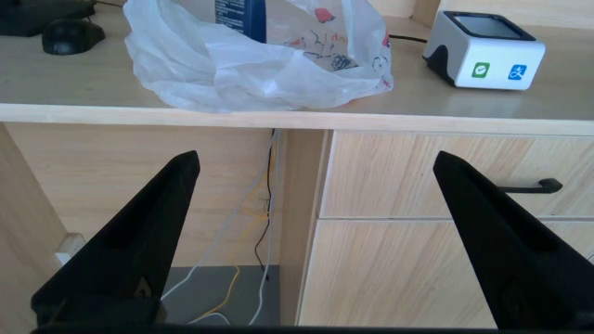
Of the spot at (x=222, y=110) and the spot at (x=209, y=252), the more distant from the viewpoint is the spot at (x=209, y=252).
